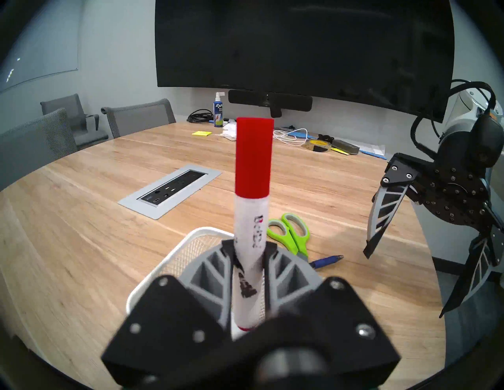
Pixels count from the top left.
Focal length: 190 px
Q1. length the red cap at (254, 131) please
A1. Approximately 3.5 cm

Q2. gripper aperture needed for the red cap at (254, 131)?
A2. Approximately 1.6 cm

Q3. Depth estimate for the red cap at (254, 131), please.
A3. Approximately 8.0 cm

